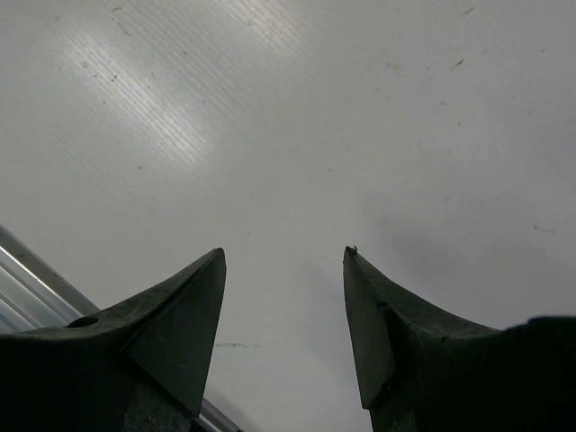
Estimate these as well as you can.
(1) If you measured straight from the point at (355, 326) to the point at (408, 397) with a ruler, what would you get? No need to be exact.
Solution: They're about 0.05 m apart.
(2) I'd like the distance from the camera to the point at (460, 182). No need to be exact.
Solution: Depth: 0.28 m.
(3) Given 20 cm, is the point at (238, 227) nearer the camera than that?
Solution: no
